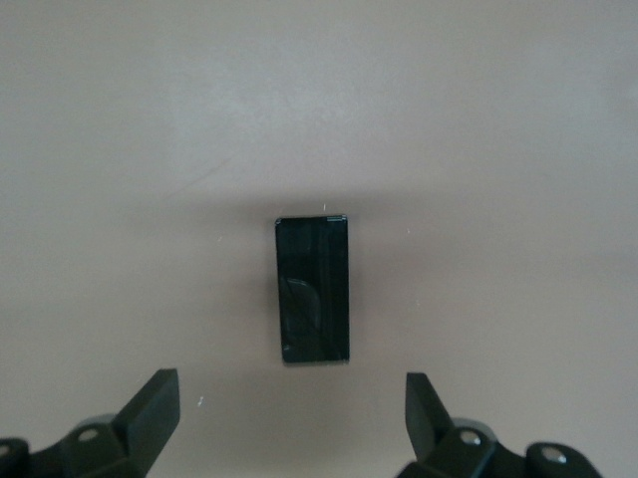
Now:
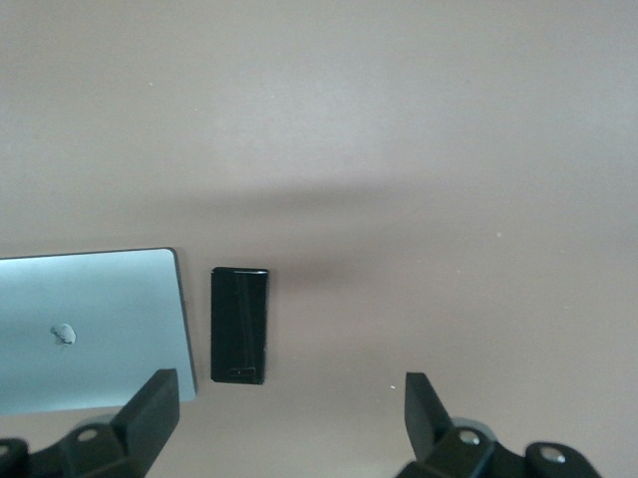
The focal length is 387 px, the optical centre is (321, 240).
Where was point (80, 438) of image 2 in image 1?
on the gripper
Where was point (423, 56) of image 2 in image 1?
out of view
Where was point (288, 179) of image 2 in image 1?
[30, 125]
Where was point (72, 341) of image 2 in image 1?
out of view
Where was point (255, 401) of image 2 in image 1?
[15, 422]
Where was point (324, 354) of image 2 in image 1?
[104, 359]
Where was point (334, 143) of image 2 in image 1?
[90, 78]
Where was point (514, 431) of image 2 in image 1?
[361, 458]
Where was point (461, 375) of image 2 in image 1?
[287, 389]
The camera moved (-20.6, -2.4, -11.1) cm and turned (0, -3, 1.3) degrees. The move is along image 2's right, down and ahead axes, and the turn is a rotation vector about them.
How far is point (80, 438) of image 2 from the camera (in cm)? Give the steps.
Match in image 1: it moves with the camera, so can't triangulate
Depth by eye ≈ 10.4 cm
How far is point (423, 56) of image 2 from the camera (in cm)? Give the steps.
Match in image 1: out of view, so can't triangulate
Depth by eye ≈ 44.3 cm
